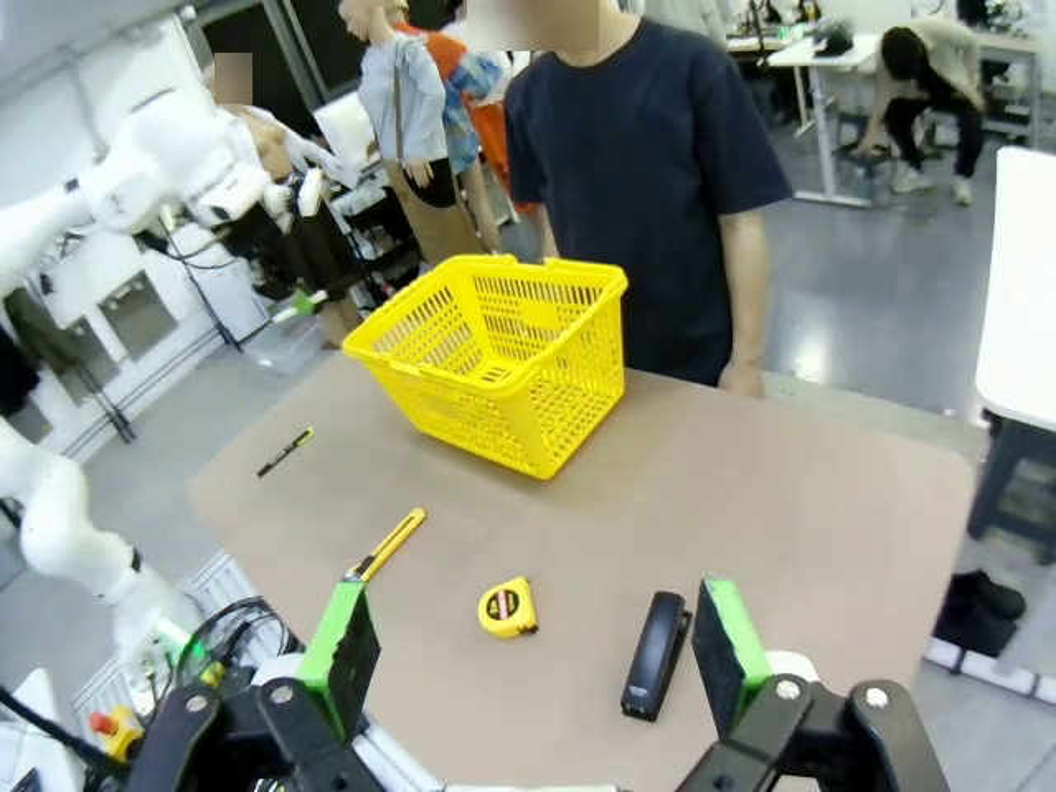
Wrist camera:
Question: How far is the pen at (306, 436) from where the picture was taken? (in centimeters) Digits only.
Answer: 104.1

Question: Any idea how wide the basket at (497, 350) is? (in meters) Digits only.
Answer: 0.382

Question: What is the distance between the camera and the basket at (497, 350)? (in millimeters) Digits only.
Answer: 995

